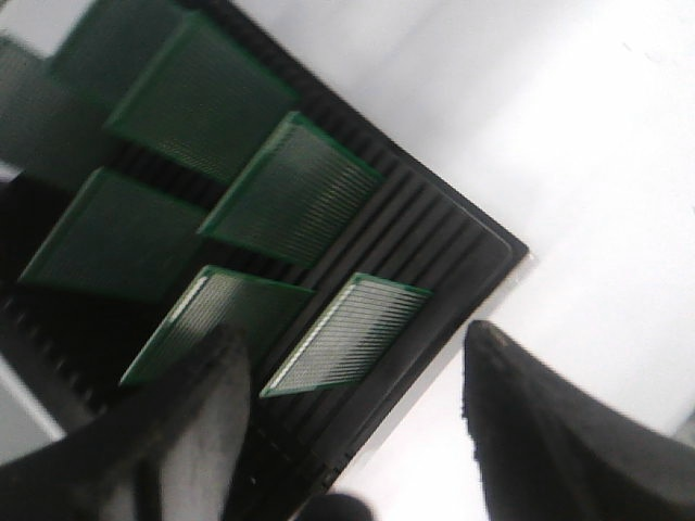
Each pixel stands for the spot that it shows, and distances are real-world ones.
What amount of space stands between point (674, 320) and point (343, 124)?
18.7 cm

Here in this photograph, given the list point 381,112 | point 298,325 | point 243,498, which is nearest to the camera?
point 243,498

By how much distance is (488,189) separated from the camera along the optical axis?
0.28 m

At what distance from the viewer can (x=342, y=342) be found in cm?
22.0

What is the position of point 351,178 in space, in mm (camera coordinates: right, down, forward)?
(1, -28, 251)

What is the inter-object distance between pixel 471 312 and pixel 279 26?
0.20m

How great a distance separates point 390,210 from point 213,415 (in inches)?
7.14

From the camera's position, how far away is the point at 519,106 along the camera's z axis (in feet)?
0.94

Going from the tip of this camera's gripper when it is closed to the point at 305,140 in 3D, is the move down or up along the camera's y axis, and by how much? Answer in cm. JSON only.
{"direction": "up", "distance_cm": 7.3}

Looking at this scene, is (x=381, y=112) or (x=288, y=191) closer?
(x=288, y=191)

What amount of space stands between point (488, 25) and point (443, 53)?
28 mm

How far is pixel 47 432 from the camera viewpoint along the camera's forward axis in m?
0.32

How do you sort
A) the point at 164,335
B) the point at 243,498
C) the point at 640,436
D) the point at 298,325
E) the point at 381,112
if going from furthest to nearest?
the point at 381,112 > the point at 298,325 > the point at 243,498 > the point at 164,335 > the point at 640,436

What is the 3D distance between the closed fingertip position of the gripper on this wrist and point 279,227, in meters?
0.13

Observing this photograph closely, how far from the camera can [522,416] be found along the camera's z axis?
8.2cm

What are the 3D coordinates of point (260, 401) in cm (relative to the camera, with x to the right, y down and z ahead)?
(-4.5, 8.3, 27.5)

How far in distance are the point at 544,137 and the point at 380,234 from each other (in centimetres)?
10.2

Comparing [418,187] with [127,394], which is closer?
[127,394]

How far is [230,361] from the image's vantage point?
4.00 inches

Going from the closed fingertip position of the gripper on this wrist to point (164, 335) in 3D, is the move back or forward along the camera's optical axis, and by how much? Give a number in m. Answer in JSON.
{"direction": "forward", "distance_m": 0.097}

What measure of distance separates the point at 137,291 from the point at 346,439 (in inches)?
5.05

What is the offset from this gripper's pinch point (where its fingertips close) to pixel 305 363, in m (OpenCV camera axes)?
(-0.016, 0.015, 0.091)

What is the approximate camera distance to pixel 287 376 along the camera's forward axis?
203 mm

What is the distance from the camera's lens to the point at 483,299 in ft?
0.86

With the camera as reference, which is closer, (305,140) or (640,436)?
(640,436)

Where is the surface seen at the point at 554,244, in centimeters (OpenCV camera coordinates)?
(10.5, 0.3, 27.4)

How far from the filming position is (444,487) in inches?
10.68
